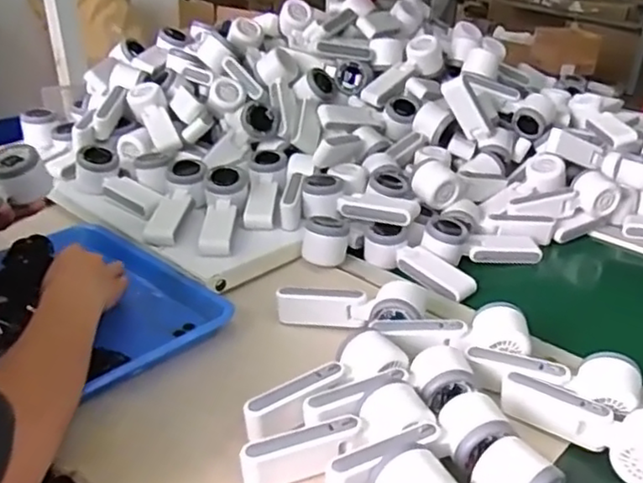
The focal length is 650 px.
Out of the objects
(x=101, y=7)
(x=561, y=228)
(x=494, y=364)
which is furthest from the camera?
(x=101, y=7)

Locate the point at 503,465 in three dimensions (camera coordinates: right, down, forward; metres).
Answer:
(0.145, 0.179, 0.501)

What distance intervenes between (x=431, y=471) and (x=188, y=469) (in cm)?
22.7

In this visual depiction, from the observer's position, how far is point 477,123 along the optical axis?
40.86 inches

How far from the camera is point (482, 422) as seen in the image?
21.36 inches

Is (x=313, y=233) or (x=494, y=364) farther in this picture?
(x=313, y=233)

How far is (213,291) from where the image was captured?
78.8cm

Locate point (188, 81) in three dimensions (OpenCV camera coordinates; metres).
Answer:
(-0.229, -0.278, 1.178)

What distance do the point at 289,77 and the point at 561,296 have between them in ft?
1.857

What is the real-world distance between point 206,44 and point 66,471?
803 millimetres

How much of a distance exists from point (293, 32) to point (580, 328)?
2.425ft

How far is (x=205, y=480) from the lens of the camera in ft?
1.882

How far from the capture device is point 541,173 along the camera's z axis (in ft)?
3.214

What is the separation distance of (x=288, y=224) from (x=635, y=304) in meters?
0.541

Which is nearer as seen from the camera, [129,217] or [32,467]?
[32,467]

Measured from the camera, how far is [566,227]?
0.940 m

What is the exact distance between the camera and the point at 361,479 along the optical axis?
1.635 feet

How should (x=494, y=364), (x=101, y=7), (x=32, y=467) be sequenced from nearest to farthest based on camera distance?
(x=32, y=467)
(x=494, y=364)
(x=101, y=7)

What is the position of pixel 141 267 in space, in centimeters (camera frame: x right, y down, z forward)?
(-22.2, 3.4, 82.8)

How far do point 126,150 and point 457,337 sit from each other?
65.3cm

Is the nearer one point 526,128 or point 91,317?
point 91,317

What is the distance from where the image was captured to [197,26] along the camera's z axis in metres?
1.334

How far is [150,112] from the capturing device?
1.097 m
